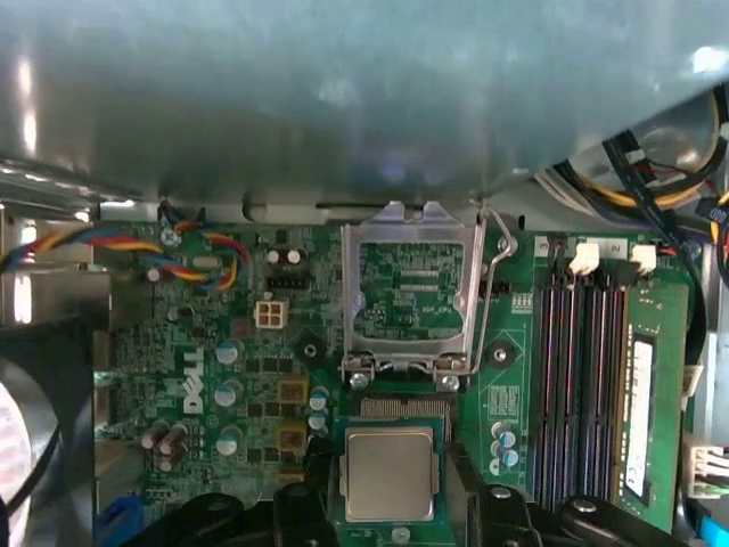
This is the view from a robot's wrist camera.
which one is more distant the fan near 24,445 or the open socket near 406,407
open socket
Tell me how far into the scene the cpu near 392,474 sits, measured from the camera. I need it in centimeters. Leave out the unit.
15
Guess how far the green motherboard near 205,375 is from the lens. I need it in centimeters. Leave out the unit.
18
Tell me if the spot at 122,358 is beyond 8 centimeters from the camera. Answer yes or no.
yes
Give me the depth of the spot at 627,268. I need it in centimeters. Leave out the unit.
16
